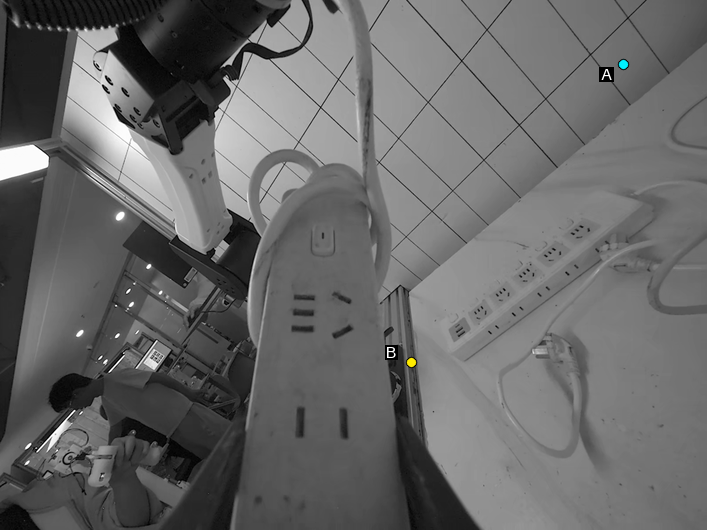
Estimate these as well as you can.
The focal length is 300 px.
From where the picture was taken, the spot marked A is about 57.6 cm away.
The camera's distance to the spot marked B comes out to 60.6 cm.
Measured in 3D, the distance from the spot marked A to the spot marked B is 62.2 cm.
